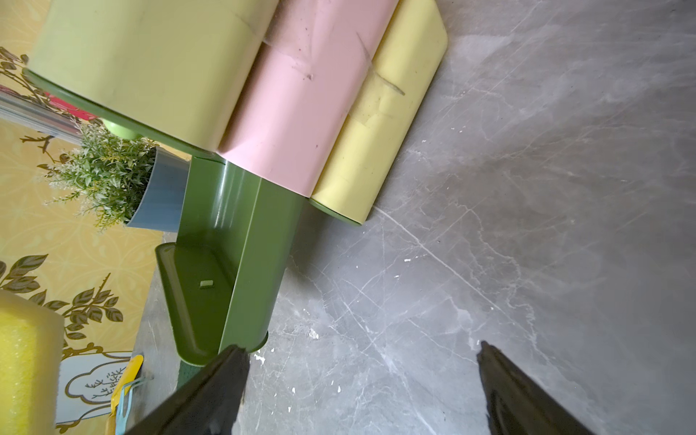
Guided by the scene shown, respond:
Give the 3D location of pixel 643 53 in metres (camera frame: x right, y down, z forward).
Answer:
(0.195, -0.105, 0.165)

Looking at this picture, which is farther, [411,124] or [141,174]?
[141,174]

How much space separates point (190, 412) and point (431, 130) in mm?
257

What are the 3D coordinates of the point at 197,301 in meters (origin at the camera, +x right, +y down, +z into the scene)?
(-0.159, 0.077, 0.245)

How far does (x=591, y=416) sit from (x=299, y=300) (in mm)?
256

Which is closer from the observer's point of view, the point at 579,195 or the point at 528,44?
the point at 579,195

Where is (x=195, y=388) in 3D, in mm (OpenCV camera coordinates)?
(-47, 47, 72)

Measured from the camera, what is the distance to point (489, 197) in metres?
0.20

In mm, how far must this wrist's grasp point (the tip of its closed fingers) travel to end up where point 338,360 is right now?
168

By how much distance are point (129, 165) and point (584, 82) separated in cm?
55.3

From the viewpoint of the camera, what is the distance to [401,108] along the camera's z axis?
21.9 cm

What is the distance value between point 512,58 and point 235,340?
324 millimetres

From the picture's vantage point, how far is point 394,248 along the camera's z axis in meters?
0.24

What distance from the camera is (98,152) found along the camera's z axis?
0.36 m

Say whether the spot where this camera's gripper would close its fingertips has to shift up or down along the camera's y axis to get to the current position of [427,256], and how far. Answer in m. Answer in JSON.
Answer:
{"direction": "up", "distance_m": 0.020}

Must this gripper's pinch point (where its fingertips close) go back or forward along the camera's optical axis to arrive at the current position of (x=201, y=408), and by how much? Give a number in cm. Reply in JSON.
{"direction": "back", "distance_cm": 2.2}

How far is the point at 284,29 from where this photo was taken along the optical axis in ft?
0.49

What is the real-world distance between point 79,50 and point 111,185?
0.38 meters

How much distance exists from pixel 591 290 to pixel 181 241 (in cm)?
42.0

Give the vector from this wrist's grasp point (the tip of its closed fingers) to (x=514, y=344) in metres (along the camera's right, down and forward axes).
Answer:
(0.107, 0.028, 0.070)

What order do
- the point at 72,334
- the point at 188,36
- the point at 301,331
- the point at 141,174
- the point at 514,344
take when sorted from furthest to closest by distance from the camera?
the point at 72,334 → the point at 141,174 → the point at 301,331 → the point at 514,344 → the point at 188,36

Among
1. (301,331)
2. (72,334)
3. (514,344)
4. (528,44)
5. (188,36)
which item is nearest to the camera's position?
(188,36)

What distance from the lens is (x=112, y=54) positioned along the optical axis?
101 millimetres

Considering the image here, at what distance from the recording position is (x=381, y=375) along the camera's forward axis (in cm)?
21.3

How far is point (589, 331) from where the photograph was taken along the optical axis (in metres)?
0.14

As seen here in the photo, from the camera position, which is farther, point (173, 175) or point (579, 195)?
point (173, 175)

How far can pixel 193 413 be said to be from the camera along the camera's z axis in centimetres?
7.0
